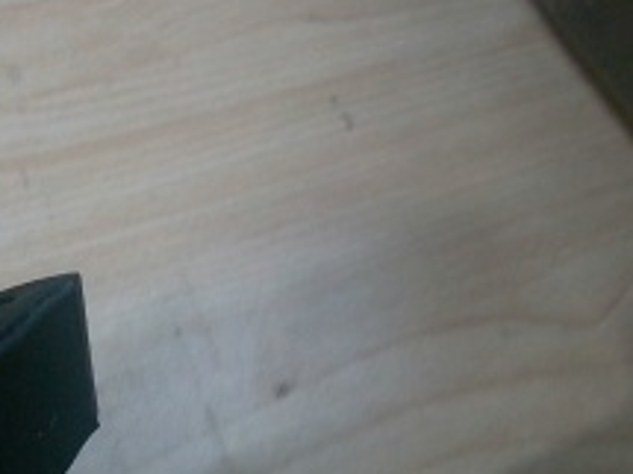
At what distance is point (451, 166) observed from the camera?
0.156 metres

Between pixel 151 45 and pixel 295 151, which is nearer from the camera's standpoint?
pixel 295 151

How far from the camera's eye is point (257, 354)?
134 millimetres

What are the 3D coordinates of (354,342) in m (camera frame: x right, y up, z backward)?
(0.008, -0.023, -0.134)

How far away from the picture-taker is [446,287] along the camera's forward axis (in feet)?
0.458

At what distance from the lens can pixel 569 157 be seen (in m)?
0.155

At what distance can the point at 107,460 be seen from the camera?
0.125 m

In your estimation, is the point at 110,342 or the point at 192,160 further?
the point at 192,160

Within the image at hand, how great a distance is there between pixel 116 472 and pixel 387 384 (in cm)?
5.6

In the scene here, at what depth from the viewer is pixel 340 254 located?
0.476 feet

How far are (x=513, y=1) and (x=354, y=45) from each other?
0.049 meters

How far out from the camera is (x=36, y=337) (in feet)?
0.247

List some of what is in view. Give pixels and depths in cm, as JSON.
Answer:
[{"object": "desk", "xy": [310, 222], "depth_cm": 15.0}]

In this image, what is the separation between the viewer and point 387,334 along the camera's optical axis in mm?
135

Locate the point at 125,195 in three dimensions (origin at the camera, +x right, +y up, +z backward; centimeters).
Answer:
(-4.6, 1.0, -15.7)

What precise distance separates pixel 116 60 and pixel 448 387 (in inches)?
4.92

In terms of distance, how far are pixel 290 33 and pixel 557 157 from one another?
81 mm

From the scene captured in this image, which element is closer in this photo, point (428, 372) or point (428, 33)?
point (428, 372)
